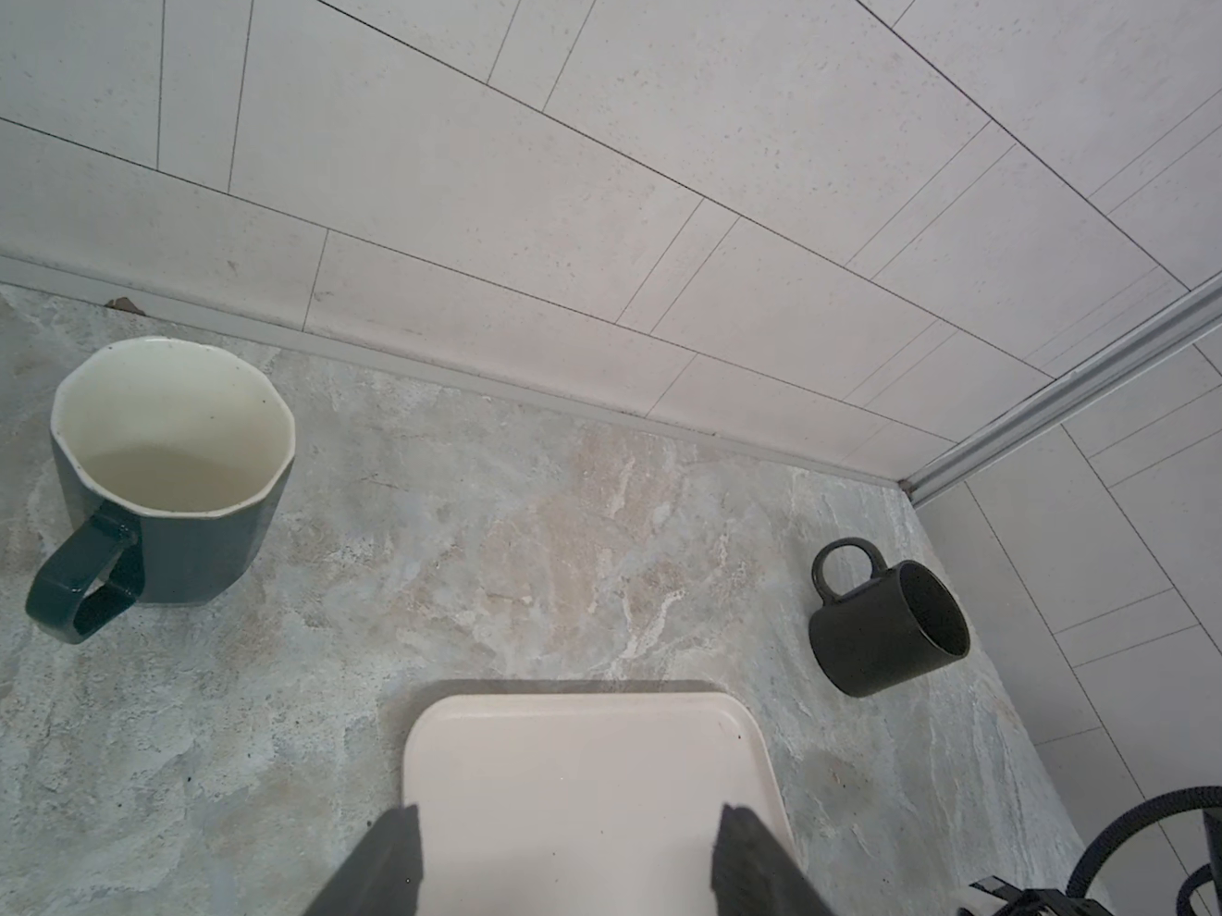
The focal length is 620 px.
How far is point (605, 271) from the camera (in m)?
0.492
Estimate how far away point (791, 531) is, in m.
0.640
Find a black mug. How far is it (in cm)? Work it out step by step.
Location: (884, 634)
Endpoints: (810, 635), (941, 582)
Apparent size = √((941 − 810)² + (635 − 582)²) = 141 px
Real size ≈ 11.8 cm
Depth = focal length × real size / apparent size = 620 × 11.8 / 141 = 51.9 cm
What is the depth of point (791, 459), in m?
0.716
